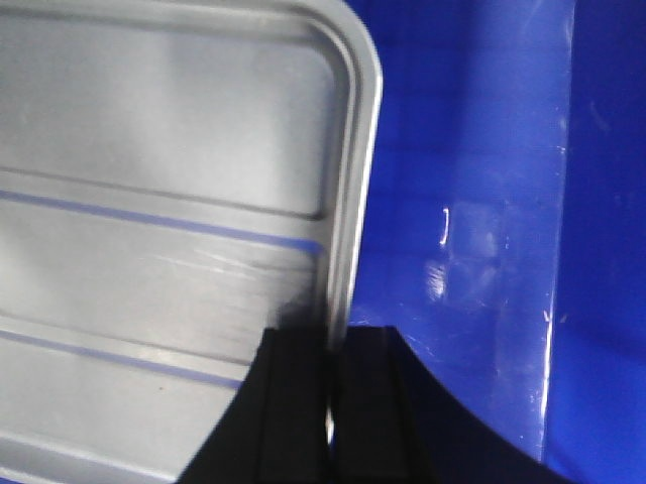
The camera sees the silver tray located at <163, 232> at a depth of 13 centimetres.
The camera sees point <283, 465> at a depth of 7 centimetres.
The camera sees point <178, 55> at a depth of 13 centimetres.
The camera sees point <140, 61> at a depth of 13 centimetres.
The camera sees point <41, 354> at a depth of 15 centimetres.
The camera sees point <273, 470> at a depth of 7 centimetres.
